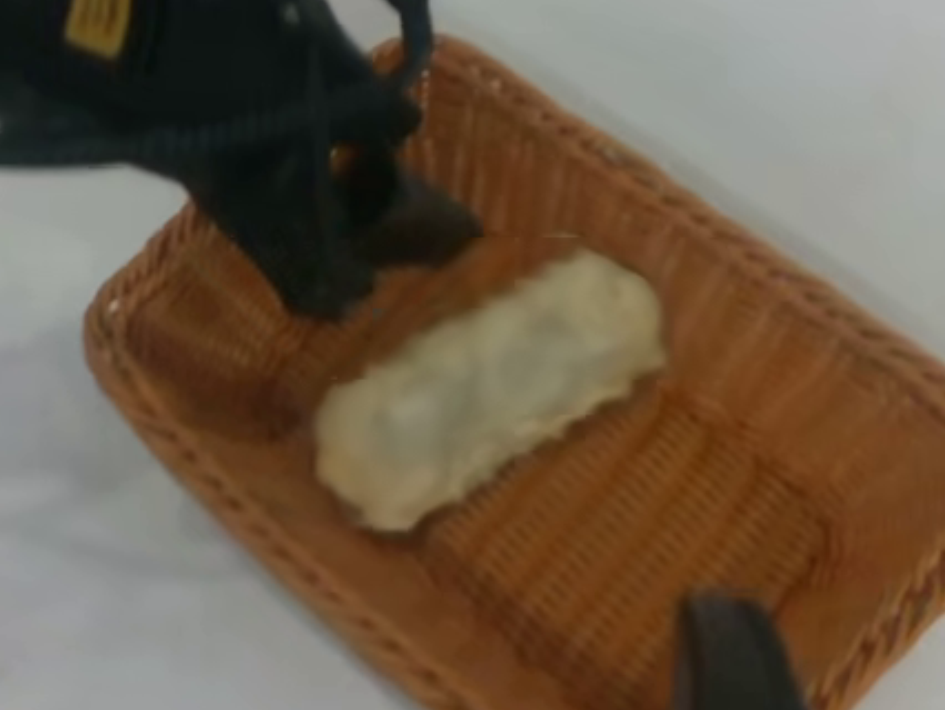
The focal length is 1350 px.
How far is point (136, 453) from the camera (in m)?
0.566
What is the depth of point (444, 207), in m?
0.510
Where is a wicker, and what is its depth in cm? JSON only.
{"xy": [810, 467], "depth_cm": 51.8}
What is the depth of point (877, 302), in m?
0.571
